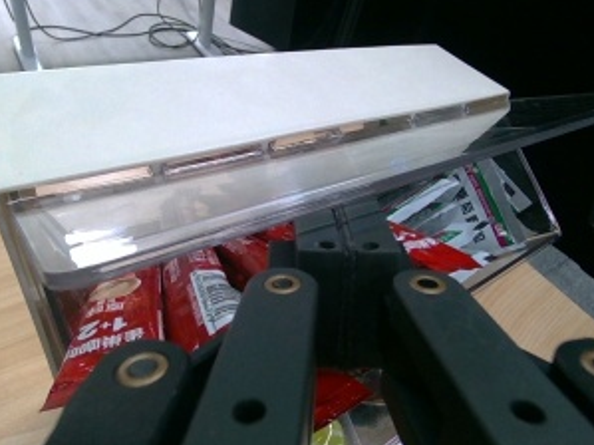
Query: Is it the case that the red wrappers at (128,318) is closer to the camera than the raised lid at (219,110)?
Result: Yes.
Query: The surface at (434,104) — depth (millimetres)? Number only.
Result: 230
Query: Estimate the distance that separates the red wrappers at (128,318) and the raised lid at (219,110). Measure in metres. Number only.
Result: 0.092
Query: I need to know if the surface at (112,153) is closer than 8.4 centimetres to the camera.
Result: No.
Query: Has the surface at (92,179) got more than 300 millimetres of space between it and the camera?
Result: No.
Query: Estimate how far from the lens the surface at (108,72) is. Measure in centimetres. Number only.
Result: 17.5
